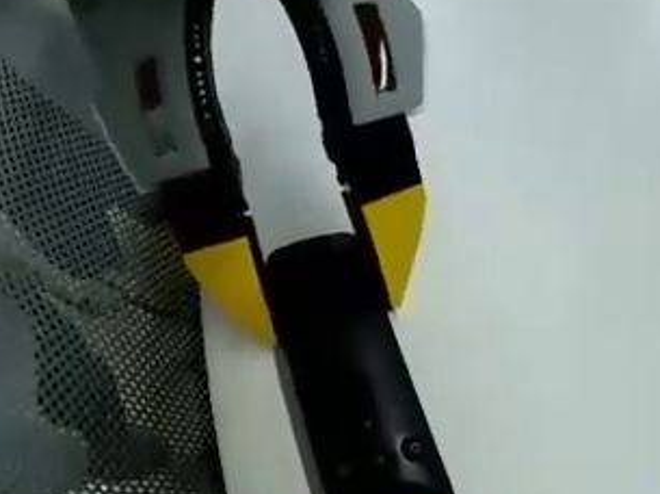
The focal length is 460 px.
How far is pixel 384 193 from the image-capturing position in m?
0.14

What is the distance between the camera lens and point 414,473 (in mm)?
123

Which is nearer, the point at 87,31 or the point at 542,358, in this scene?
the point at 87,31

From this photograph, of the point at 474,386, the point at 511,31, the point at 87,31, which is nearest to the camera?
the point at 87,31

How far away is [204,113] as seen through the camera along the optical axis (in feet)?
0.40

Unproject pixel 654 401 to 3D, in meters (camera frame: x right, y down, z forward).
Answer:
(0.121, 0.056, 0.132)

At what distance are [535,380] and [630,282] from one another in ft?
0.21

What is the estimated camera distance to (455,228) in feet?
0.61

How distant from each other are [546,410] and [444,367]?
0.04m

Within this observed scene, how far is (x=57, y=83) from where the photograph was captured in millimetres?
180

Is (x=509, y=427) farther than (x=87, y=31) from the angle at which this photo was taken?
Yes

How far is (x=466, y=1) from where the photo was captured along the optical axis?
30.6cm

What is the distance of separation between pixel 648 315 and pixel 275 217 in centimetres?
16.6

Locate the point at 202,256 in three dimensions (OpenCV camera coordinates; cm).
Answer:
(-3.9, 0.2, 13.5)

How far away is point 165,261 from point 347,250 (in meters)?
0.08

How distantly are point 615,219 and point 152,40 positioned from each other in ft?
0.64

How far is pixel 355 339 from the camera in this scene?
5.93 inches

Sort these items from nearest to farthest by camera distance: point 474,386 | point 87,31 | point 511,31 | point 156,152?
1. point 87,31
2. point 156,152
3. point 474,386
4. point 511,31

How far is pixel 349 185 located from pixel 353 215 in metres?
0.01

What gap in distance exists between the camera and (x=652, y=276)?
6.35 inches

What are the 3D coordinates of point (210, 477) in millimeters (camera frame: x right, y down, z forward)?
(-47, 82, 148)

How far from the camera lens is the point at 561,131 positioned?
8.46 inches
